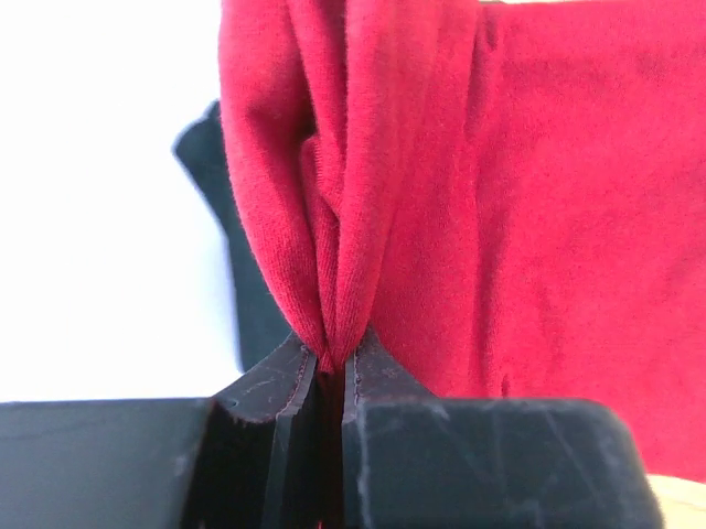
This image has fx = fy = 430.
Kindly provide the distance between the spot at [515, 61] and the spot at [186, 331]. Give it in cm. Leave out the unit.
29.3
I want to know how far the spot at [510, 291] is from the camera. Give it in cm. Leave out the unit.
20.6
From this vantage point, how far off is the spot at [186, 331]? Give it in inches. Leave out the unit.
13.5
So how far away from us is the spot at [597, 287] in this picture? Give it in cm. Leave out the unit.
20.9
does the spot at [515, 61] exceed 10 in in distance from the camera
No.
